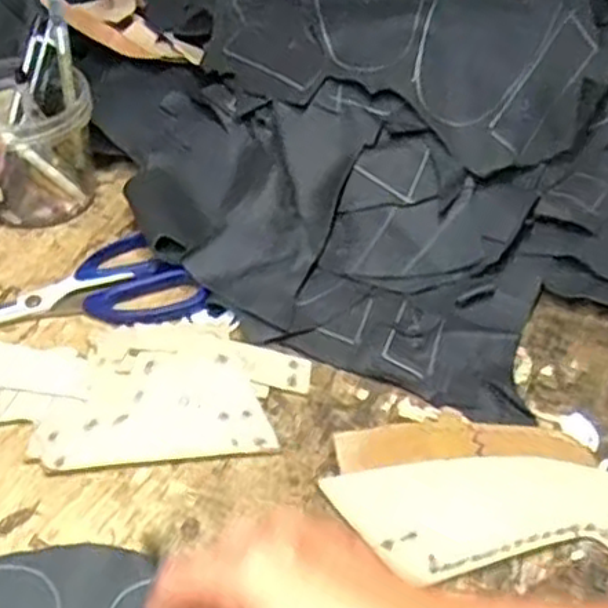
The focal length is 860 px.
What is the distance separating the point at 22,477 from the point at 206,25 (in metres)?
0.400

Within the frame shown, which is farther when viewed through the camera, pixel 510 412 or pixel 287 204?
pixel 287 204

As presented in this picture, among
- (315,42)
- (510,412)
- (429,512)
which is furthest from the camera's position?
(315,42)

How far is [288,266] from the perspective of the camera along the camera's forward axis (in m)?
0.558

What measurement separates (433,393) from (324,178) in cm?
17.0

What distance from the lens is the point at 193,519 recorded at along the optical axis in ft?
1.478

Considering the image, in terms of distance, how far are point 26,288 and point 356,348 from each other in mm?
220

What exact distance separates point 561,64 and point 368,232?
0.185 meters

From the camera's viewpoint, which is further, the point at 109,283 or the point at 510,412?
the point at 109,283

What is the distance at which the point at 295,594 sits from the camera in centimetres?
30.3

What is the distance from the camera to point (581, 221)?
59.1 centimetres

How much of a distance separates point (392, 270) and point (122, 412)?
0.198 metres

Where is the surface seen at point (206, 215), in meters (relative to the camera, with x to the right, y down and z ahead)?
(-0.066, -0.060, 0.581)

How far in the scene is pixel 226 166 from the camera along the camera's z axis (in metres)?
0.607

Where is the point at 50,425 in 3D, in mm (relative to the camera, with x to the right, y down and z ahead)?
(-142, 68, 484)

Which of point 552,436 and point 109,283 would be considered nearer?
point 552,436

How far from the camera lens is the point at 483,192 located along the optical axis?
58.0cm

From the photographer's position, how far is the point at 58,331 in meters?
0.538

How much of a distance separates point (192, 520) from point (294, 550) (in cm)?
15.1

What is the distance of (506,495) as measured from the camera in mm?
463

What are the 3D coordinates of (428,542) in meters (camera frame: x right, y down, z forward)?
(0.063, 0.121, 0.443)

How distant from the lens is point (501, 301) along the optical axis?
1.847 ft

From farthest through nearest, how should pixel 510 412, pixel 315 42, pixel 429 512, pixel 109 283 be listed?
pixel 315 42, pixel 109 283, pixel 510 412, pixel 429 512
